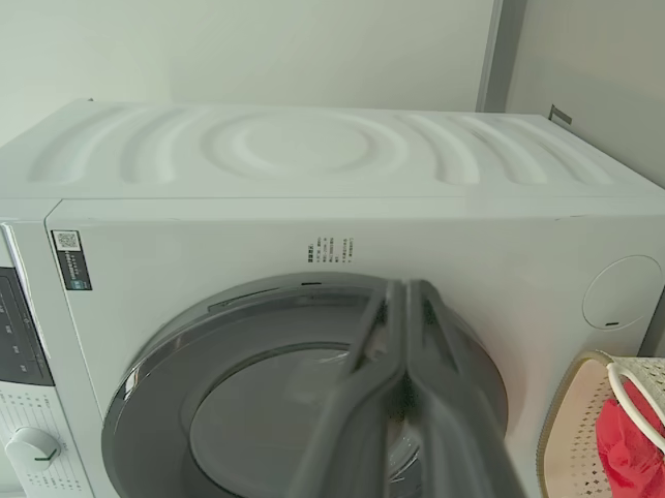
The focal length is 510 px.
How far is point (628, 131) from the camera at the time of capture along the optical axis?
0.608 metres

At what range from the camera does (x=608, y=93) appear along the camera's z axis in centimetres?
65.4

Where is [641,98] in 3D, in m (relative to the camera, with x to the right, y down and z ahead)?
(0.372, -0.183, 0.588)

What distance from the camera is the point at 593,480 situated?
0.497m

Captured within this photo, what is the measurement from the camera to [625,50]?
62.5 centimetres

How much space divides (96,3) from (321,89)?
1.188 feet

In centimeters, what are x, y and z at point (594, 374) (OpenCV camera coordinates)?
(25.9, 12.5, 47.0)

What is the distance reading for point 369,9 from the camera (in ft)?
2.812

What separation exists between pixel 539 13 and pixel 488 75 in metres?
0.135

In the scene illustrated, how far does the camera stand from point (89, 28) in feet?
2.818

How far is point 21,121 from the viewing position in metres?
0.920

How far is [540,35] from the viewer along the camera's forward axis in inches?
34.30

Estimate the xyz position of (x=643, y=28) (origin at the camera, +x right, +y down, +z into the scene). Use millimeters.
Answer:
(373, -267, 589)

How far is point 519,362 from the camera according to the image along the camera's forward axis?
0.498m

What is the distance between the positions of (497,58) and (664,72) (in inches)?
17.09

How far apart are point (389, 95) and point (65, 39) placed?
0.524 meters
